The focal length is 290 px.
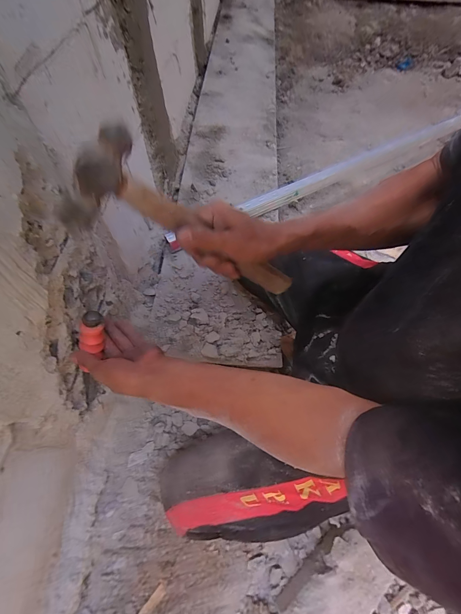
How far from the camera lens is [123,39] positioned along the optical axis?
19.26 inches

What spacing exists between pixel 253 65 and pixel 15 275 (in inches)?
51.11

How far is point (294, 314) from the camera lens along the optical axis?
1.762 feet

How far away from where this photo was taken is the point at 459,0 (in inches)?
61.02

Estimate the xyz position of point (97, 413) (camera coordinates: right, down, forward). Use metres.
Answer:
(-0.229, 0.184, 0.491)

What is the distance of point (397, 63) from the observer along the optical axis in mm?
1404

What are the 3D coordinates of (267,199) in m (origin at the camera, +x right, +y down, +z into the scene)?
(0.100, -0.294, 0.781)

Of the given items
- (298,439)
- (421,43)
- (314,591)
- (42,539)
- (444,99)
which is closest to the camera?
(298,439)

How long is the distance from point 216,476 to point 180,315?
1.052 feet

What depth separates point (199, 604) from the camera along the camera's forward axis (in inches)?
18.68

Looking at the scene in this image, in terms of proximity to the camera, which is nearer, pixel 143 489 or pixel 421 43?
pixel 143 489

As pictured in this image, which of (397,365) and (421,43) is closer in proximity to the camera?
(397,365)

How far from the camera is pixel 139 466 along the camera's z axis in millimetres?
539

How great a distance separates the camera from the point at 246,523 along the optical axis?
1.354 feet

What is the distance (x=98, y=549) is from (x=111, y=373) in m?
0.349

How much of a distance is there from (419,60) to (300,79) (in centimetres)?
61.8

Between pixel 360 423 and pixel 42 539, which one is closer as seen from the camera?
pixel 360 423

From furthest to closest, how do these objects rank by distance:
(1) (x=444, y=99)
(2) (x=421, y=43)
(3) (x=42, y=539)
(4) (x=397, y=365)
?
1. (2) (x=421, y=43)
2. (1) (x=444, y=99)
3. (3) (x=42, y=539)
4. (4) (x=397, y=365)

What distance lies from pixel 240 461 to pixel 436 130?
51.03 inches

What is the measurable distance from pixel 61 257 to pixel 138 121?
0.382 m

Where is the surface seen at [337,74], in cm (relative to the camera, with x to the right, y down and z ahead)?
(52.1, -112.7, 138.2)

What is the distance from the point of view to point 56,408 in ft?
1.271

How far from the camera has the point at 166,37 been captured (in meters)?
0.728
